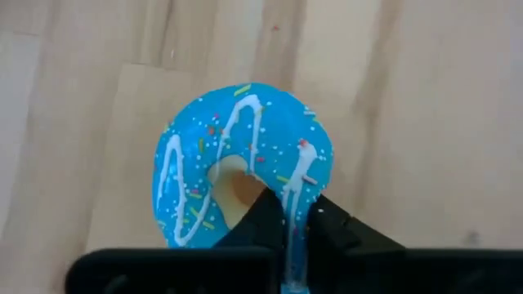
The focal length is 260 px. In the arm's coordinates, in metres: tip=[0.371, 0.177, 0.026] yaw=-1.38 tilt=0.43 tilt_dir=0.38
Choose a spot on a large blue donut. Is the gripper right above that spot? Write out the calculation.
Large blue donut: pixel (247, 157)
Spot straight below the gripper: (286, 185)
Error right in the picture ~ -0.015 m
Error up in the picture ~ 0.014 m
Picture right, in the arm's axes = (cos(yaw), sin(yaw)) = (cos(-1.38), sin(-1.38)) = (0.190, -0.982)
Picture up, in the arm's axes = (-sin(yaw), cos(yaw)) = (0.982, 0.190)
Move = error right * picture right + error up * picture up = -0.015 * (0.190, -0.982) + 0.014 * (0.982, 0.190) = (0.011, 0.017) m
Target = tip + move = (0.371, 0.177) + (0.011, 0.017) = (0.382, 0.194) m
Length of the move = sqrt(0.011**2 + 0.017**2) = 0.02025 m
Lined up (within 0.02 m)? 0.02025 >= 0.02, so no
